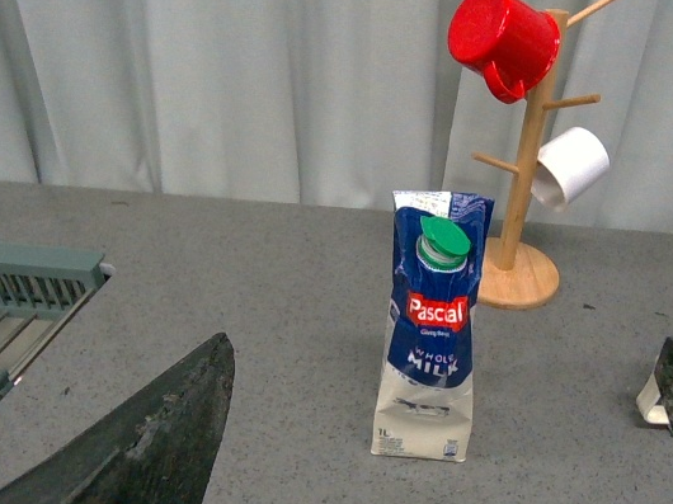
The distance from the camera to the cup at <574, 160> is 0.52 m.
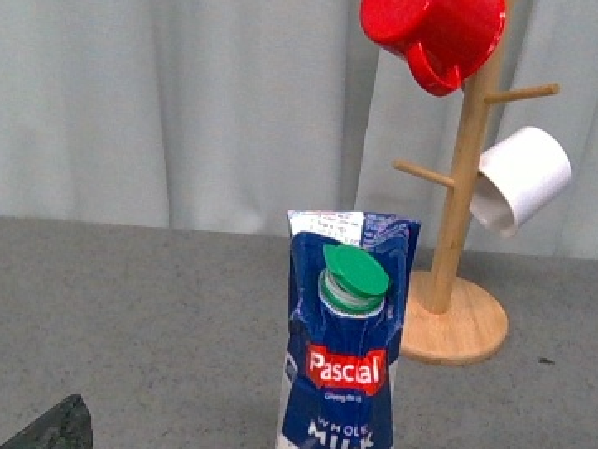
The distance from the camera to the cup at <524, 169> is 0.52 m.
